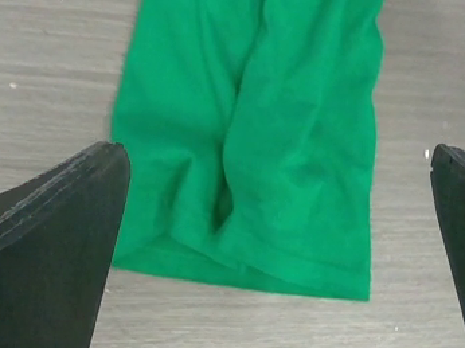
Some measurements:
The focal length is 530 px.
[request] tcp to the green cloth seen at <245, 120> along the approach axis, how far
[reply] 0.150 meters
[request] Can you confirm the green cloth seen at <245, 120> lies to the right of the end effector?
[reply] no
